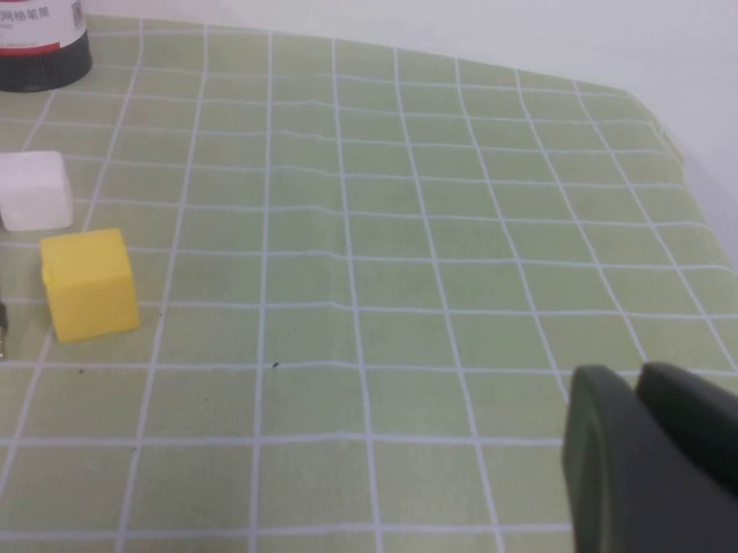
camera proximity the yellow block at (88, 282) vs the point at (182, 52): The yellow block at (88, 282)
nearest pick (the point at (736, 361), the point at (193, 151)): The point at (736, 361)
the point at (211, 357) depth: 0.327 m
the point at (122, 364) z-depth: 0.318 m
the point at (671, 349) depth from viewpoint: 0.375 m
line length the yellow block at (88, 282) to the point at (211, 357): 0.064 m
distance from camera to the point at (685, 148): 0.650 m
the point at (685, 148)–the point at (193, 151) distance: 0.458 m
